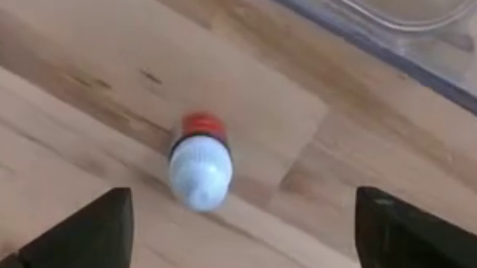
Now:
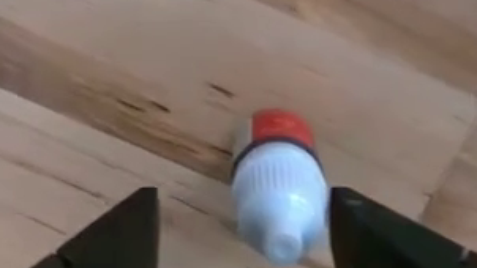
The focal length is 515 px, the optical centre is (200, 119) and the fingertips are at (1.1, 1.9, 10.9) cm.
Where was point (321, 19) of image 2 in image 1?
[226, 35]
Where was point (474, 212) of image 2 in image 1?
[318, 181]
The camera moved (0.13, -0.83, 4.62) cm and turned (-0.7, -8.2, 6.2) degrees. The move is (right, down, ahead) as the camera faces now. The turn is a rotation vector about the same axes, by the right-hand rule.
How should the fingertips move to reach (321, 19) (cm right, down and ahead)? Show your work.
Match in image 1: (226, 35)
Lens distortion: small
With the camera's turn undone = (226, 35) rotated by (0.7, 8.2, -6.2) degrees = (291, 21)
Shift in x = 291 − 321 = -30 px
Pixels from centre = 291 − 200 = 91 px
Depth = (focal length × move right − pixels from centre × move ahead) / shift = (515 × 0.13 − 91 × 4.62) / (-30) = (66.95 − 420.42) / (-30) = -353.47 / (-30) = 11.8 cm
Right of the camera = (x − centre x) × depth / focal length = (321 − 200) × 11.8 / 515 = 2.8 cm
Down from the camera = (y − centre y) × depth / focal length = (19 − 119) × 11.8 / 515 = -2.3 cm
From the fingertips = (right, down, depth) − fingertips = (2.8, -2.3, 11.8) − (1.1, 1.9, 10.9) = (1.7, -4.2, 0.9) cm
Between the fingers? no
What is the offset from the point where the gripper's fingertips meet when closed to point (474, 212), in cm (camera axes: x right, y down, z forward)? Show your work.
Match in image 1: (318, 181)
Lens distortion: small
With the camera's turn undone = (318, 181) rotated by (0.7, 8.2, -6.2) degrees = (404, 160)
Shift in x = 404 − 474 = -70 px
Pixels from centre = 404 − 200 = 204 px
Depth = (focal length × move right − pixels from centre × move ahead) / shift = (515 × 0.13 − 204 × 4.62) / (-70) = (66.95 − 942.48) / (-70) = -875.53 / (-70) = 12.5 cm
Right of the camera = (x − centre x) × depth / focal length = (474 − 200) × 12.5 / 515 = 6.7 cm
Down from the camera = (y − centre y) × depth / focal length = (212 − 119) × 12.5 / 515 = 2.3 cm
From the fingertips = (right, down, depth) − fingertips = (6.7, 2.3, 12.5) − (1.1, 1.9, 10.9) = (5.6, 0.4, 1.6) cm
Between the fingers? no
